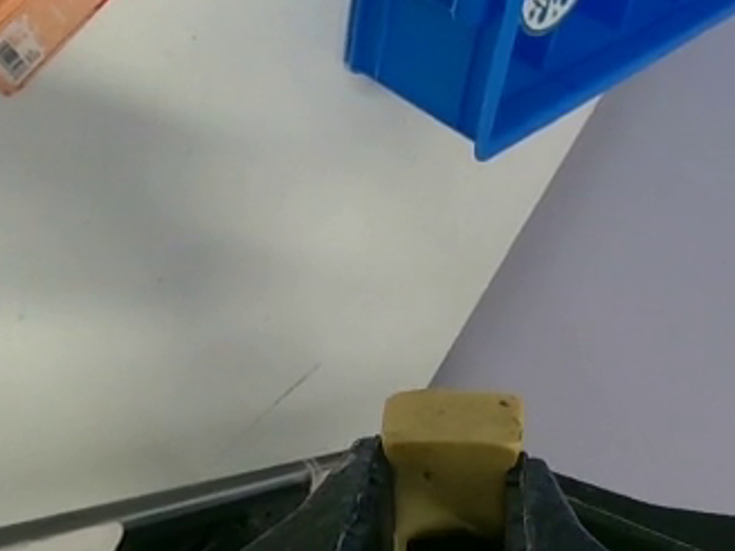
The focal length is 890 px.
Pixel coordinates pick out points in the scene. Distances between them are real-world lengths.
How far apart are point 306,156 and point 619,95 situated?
0.418 meters

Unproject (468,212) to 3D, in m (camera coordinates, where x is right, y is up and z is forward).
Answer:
(0.075, 0.045, 0.649)

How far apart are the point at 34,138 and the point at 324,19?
0.143 m

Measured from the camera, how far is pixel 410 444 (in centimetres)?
13.1

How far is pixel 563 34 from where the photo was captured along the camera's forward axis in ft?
1.623

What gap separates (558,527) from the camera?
100 mm

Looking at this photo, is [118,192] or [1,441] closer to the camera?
[118,192]

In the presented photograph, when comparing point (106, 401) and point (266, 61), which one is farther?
point (106, 401)

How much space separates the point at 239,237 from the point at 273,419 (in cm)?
17.6

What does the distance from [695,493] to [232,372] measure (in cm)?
43.3

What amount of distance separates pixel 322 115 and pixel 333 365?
0.213 meters

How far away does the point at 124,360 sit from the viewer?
0.429m

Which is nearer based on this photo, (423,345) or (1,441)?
(1,441)

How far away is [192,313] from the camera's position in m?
0.450

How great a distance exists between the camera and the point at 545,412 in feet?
2.582

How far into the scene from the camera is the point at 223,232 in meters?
0.436

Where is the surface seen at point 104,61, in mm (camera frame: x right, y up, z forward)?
(-90, 73, 331)

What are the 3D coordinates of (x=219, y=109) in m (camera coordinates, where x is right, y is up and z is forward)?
(-0.060, 0.068, 0.388)

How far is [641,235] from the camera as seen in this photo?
2.482ft

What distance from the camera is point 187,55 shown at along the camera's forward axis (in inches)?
14.09

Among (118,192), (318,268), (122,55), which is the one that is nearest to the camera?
(122,55)

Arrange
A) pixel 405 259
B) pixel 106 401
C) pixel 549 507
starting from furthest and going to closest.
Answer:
1. pixel 405 259
2. pixel 106 401
3. pixel 549 507

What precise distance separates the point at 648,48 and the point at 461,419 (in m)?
0.431
